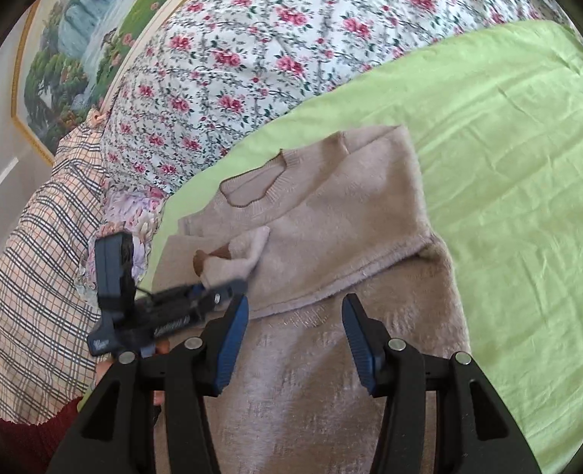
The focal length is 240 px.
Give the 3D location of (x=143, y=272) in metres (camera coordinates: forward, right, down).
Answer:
(0.582, -0.431, 0.102)

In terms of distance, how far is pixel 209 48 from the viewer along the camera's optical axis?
0.306 meters

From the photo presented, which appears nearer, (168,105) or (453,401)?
(453,401)

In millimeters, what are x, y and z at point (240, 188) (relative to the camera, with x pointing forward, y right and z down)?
(404, -91, -85)

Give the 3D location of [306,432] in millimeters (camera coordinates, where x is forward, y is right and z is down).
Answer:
(134, 11, 150)

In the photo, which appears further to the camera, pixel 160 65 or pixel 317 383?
pixel 160 65

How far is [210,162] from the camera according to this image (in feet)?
1.727

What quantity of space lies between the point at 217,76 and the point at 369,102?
28.2 centimetres

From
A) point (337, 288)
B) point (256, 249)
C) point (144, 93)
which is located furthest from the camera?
point (144, 93)

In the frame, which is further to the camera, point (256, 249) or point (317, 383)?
point (256, 249)

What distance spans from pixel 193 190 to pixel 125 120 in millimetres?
282

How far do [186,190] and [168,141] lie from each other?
5.38 inches

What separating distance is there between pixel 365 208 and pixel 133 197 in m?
0.709

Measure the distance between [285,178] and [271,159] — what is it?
71mm

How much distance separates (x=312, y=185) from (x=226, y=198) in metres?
0.185

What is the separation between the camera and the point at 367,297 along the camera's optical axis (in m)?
0.174

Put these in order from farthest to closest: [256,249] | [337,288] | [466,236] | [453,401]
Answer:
[256,249], [337,288], [466,236], [453,401]

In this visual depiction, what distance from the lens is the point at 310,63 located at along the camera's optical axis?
32.3cm

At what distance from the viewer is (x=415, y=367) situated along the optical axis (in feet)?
0.199

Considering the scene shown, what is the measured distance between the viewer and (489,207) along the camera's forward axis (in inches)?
5.33

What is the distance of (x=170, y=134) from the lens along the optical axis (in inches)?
18.22

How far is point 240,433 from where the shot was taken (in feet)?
0.510

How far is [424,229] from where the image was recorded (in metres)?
0.158
